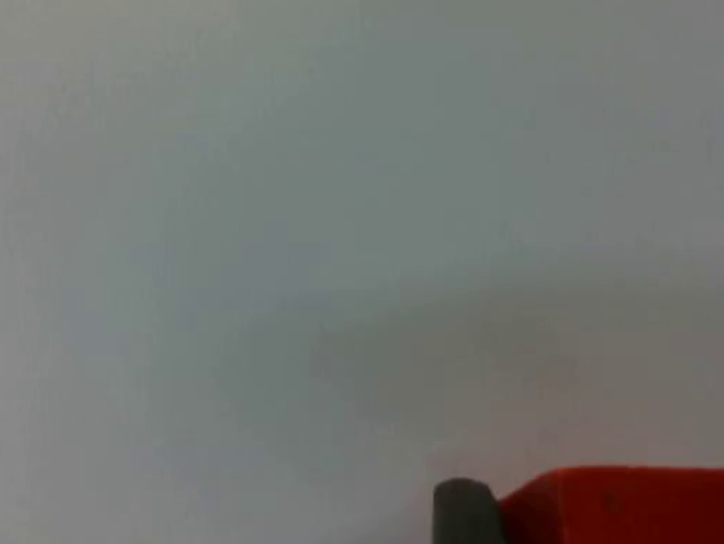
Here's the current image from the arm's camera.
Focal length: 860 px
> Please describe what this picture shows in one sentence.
The picture shows a plain, blurry greyish surface with part of a red object and a dark grey rounded piece beside it at the lower right edge.
> Distance of the spot near <665, 543> relative to the surface at <38, 361>? [inches]
4
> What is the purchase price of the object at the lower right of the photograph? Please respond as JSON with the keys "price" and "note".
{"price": null, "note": "The price cannot be determined from the photograph."}
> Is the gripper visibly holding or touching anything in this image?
It cannot be determined from this view whether the gripper is holding or touching anything.
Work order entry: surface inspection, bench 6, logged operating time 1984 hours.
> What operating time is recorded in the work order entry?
1984 hours
